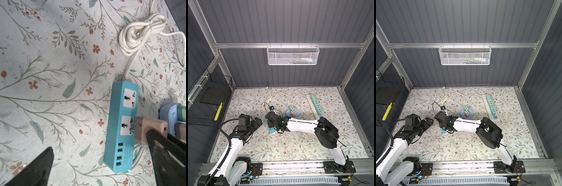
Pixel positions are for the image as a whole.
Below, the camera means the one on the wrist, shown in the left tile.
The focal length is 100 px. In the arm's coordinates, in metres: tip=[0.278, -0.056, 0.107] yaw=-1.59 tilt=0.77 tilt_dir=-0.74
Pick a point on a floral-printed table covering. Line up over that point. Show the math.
Floral-printed table covering: at (27, 72)
Going straight down, the gripper lands at: (71, 130)
Gap right in the image: about -0.064 m
Gap up in the image: about 0.082 m
Image right, in the arm's axes = (cos(yaw), sin(yaw)) = (cos(-1.59), sin(-1.59)) = (-0.019, -1.000)
Image up, in the arm's axes = (-sin(yaw), cos(yaw)) = (1.000, -0.019)
Move = gap right * image right + gap up * image up = -0.064 * (-0.019, -1.000) + 0.082 * (1.000, -0.019) = (0.083, 0.062) m
Goal = tip + move = (0.278, -0.056) + (0.083, 0.062) = (0.361, 0.006) m
Distance to move = sqrt(0.083^2 + 0.062^2) = 0.104 m
Already lined up (within 0.02 m)? 0.104 >= 0.02, so no
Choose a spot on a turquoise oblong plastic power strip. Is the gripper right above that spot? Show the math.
Turquoise oblong plastic power strip: at (122, 125)
Going straight down, the gripper lands at: (71, 130)
Gap right in the image: about 0.089 m
Gap up in the image: about 0.002 m
Image right, in the arm's axes = (cos(yaw), sin(yaw)) = (cos(-1.59), sin(-1.59)) = (-0.019, -1.000)
Image up, in the arm's axes = (-sin(yaw), cos(yaw)) = (1.000, -0.019)
Move = gap right * image right + gap up * image up = 0.089 * (-0.019, -1.000) + 0.002 * (1.000, -0.019) = (0.000, -0.089) m
Goal = tip + move = (0.278, -0.056) + (0.000, -0.089) = (0.278, -0.145) m
Distance to move = sqrt(0.000^2 + (-0.089)^2) = 0.089 m
Lined up (within 0.02 m)? 0.089 >= 0.02, so no
